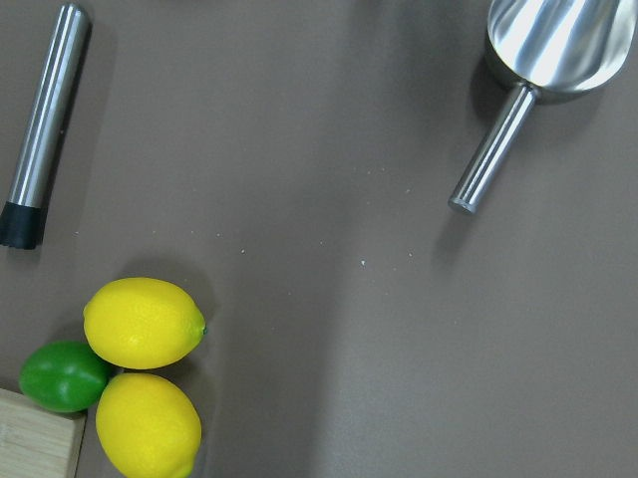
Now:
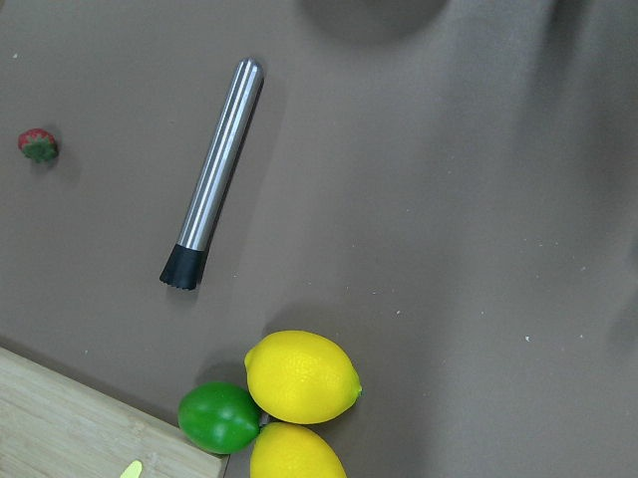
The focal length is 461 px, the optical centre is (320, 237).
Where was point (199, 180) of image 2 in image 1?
[27, 132]
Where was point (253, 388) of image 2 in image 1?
[93, 340]
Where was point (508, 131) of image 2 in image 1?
[333, 65]
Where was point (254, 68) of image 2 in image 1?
[77, 12]
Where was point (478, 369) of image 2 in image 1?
[321, 298]
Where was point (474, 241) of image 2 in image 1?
[309, 174]
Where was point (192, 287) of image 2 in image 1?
[32, 246]
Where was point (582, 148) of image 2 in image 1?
[400, 78]
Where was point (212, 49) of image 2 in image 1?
out of view
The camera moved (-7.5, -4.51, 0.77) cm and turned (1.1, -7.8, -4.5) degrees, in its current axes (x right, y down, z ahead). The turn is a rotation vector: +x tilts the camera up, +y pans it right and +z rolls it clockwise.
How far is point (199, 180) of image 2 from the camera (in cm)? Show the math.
In image 1: (27, 132)
Lens distortion: small
With the camera's turn undone = (27, 132) rotated by (-1.1, 7.8, 4.5) degrees = (117, 130)
Parallax in x = 117 - 199 = -82 px
Pixels from centre = 117 - 320 = -203 px
Depth = (focal length × move right - pixels from centre × move ahead) / parallax = (461 × (-7.5) - (-203) × 0.77) / (-82) = (-3457.5 - (-156.31)) / (-82) = -3301.19 / (-82) = 40.3 cm
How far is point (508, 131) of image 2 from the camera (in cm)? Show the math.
In image 1: (333, 65)
Lens distortion: small
With the camera's turn undone = (333, 65) rotated by (-1.1, 7.8, 4.5) degrees = (409, 77)
Parallax in x = 409 - 508 = -99 px
Pixels from centre = 409 - 320 = 89 px
Depth = (focal length × move right - pixels from centre × move ahead) / parallax = (461 × (-7.5) - 89 × 0.77) / (-99) = (-3457.5 - 68.53) / (-99) = -3526.03 / (-99) = 35.6 cm
